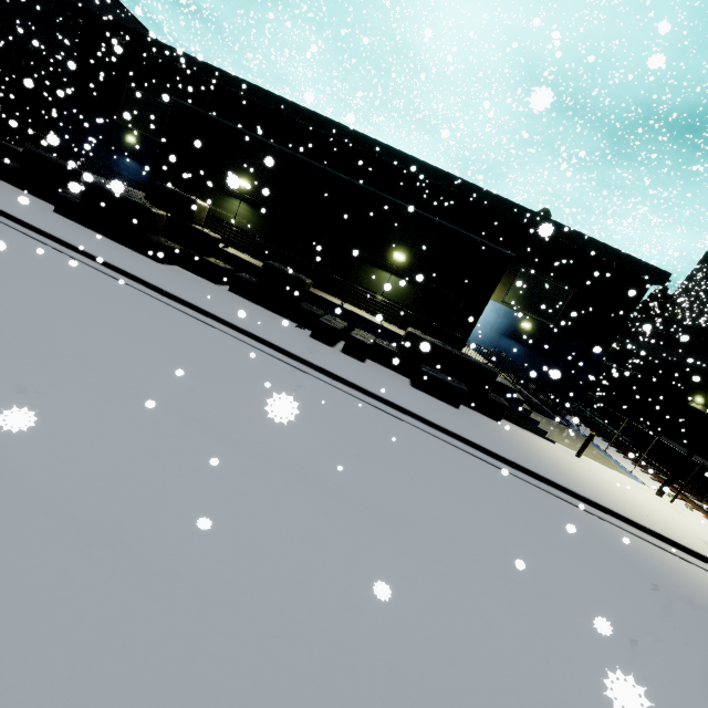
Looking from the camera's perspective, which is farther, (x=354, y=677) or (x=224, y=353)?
(x=224, y=353)

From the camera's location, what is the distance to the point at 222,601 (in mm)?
3496

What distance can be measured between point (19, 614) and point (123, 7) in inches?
1888

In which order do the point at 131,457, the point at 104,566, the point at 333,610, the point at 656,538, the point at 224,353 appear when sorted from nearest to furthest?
1. the point at 104,566
2. the point at 333,610
3. the point at 131,457
4. the point at 224,353
5. the point at 656,538

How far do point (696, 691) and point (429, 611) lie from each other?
14.9ft

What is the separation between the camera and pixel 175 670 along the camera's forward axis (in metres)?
2.85

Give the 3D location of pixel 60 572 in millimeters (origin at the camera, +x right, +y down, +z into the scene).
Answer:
(-2586, 1924, 3117)

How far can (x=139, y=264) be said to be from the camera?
1260 centimetres

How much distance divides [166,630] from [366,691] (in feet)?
6.30

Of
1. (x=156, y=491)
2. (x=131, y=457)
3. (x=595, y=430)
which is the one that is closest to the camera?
(x=156, y=491)

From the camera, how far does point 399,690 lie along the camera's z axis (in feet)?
11.3

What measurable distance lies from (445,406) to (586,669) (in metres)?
8.56

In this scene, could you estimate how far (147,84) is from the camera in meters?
24.5

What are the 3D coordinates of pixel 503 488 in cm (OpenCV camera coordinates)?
(386, 346, 912)

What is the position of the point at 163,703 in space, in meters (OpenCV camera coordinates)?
(-1.42, 2.60, 2.64)

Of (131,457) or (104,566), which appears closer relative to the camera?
(104,566)

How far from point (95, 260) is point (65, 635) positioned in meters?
11.6

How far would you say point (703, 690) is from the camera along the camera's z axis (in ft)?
17.6

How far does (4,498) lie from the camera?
3.50 meters

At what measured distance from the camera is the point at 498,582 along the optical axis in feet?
18.3

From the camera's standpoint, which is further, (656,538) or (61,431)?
(656,538)

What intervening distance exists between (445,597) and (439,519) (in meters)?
1.75

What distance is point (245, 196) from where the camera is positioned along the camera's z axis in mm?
16781
